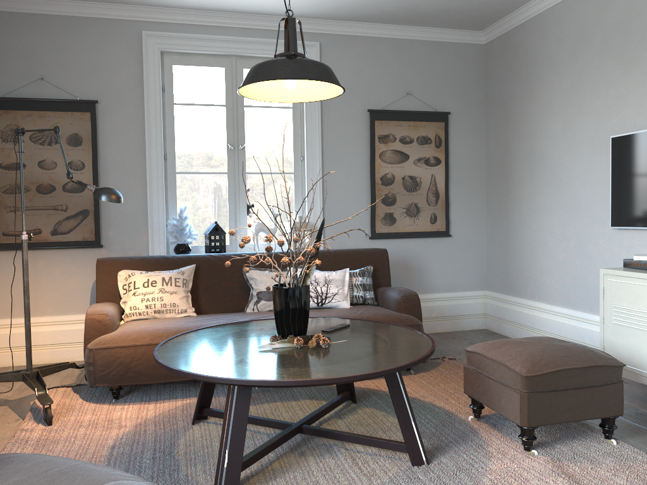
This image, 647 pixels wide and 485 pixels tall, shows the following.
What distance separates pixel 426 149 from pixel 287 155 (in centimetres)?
126

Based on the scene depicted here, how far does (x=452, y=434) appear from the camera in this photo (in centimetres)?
272

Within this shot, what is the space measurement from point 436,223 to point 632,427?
260cm

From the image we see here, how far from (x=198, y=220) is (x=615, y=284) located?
3079mm

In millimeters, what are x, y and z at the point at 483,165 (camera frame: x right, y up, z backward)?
(1491, 689, -5236)

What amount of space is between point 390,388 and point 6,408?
2324 mm

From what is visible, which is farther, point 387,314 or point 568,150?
point 568,150

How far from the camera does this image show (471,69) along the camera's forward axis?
204 inches

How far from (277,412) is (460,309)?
261 centimetres

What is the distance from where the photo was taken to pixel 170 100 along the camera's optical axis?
4.53m

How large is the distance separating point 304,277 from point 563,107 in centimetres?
269

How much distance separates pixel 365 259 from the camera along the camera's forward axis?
431cm

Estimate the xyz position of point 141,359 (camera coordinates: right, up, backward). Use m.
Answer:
(-1.04, -0.69, -3.20)

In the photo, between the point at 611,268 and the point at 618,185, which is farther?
the point at 618,185

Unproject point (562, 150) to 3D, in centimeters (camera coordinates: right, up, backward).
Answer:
(180, 66, -421)

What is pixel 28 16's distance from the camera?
13.8 feet

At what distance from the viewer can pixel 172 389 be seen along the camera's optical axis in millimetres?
3510

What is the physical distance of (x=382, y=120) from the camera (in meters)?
4.91

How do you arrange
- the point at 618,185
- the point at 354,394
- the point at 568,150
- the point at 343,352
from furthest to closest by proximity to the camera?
the point at 568,150
the point at 618,185
the point at 354,394
the point at 343,352

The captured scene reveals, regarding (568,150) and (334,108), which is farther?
(334,108)

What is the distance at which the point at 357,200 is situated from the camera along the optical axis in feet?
16.2

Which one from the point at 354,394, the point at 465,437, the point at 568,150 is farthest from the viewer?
the point at 568,150

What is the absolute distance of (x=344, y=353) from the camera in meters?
2.42
